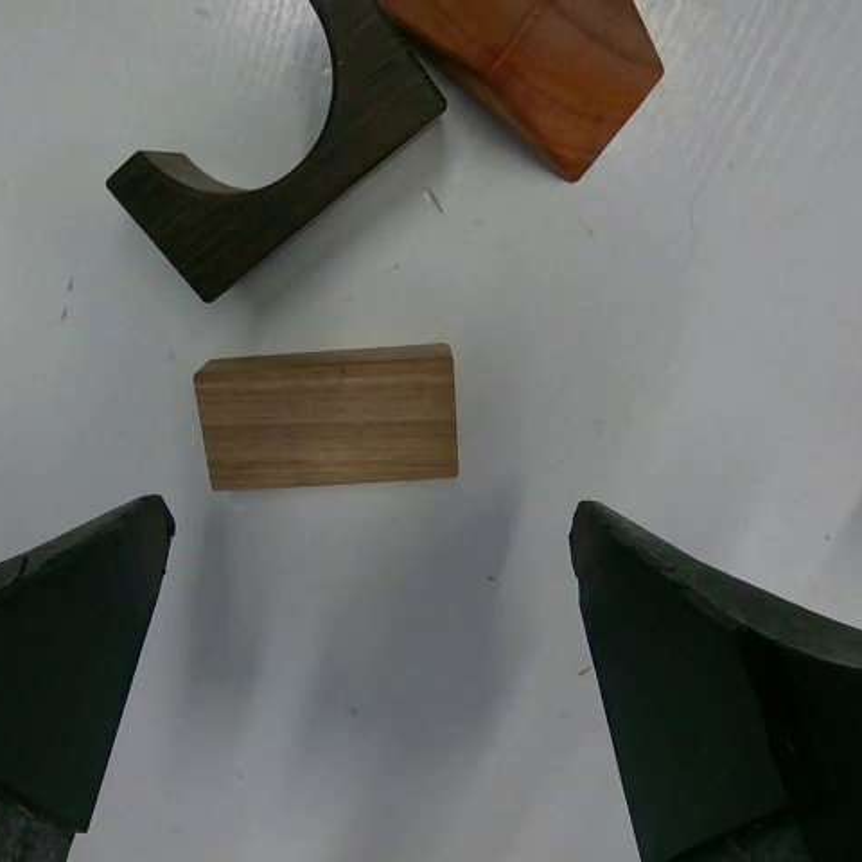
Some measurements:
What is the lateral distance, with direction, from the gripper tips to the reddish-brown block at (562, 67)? Right: 1.5 inches
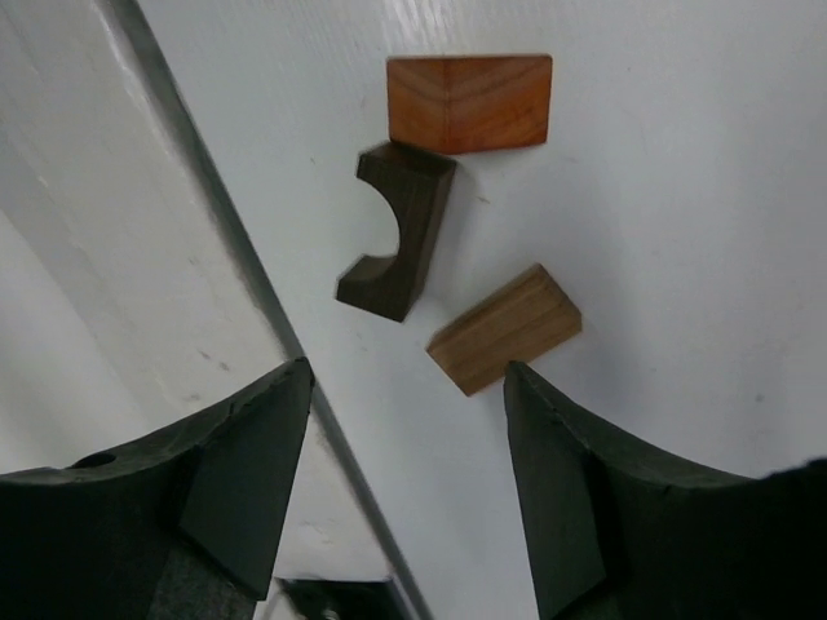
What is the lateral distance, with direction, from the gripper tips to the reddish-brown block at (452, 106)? Right: 0.5 inches
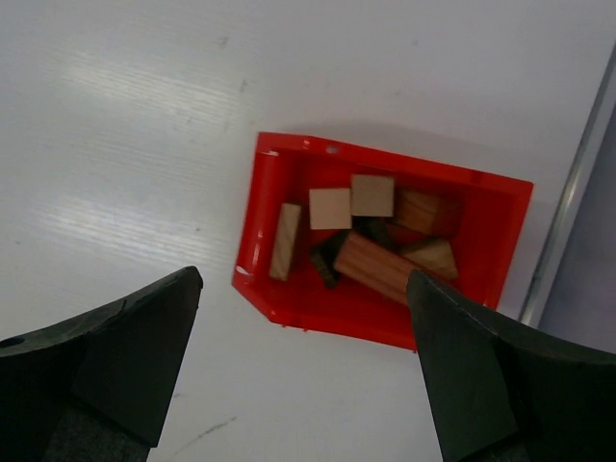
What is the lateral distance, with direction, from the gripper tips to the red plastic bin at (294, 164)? Left: 0.5 inches
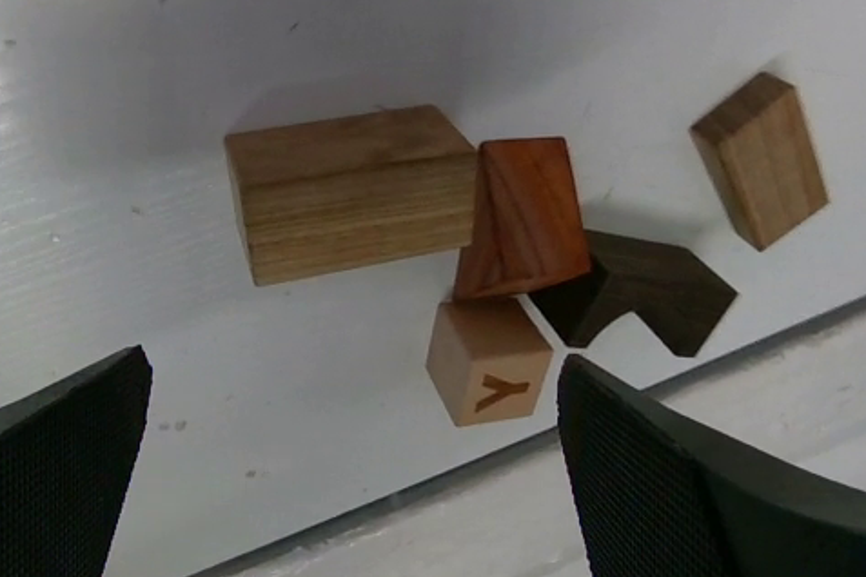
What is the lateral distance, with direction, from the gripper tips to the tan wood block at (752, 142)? Right: 4.9 inches
